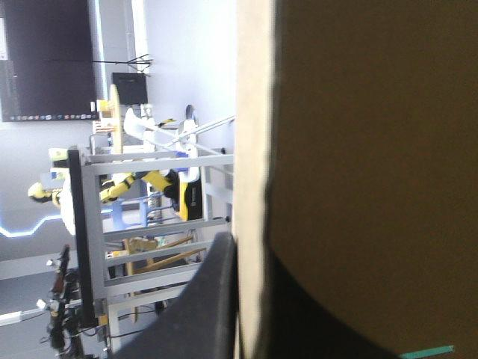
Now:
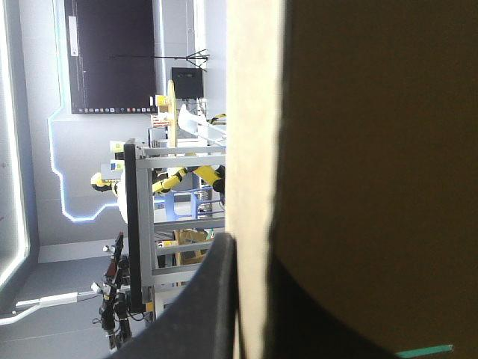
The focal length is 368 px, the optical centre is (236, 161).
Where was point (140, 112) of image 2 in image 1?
[79, 119]
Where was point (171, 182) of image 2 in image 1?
[118, 189]
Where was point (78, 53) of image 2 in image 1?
[7, 57]
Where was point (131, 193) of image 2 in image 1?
[78, 202]
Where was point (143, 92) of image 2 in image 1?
[82, 98]
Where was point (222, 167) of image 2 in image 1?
[172, 171]
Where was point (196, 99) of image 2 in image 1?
[140, 105]
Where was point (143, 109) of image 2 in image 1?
[83, 116]
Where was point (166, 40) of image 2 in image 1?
[104, 44]
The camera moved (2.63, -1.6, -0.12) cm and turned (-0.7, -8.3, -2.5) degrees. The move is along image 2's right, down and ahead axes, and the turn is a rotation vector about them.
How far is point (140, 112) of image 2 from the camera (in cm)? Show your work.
Same point in image 1: (79, 119)
Lens distortion: small
Corrected for the turn = (79, 119) rotated by (0.7, 8.3, 2.5) degrees = (140, 111)
Parallax in y = 111 - 112 = -1 px, too small to triangulate
Depth ~ 502.8 cm
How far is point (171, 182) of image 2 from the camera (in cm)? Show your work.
Same point in image 1: (118, 189)
Lens distortion: small
Corrected for the turn = (118, 189) rotated by (0.7, 8.3, 2.5) degrees = (174, 180)
Parallax in x = 174 - 171 = 3 px, too small to triangulate
Depth ~ 315.2 cm
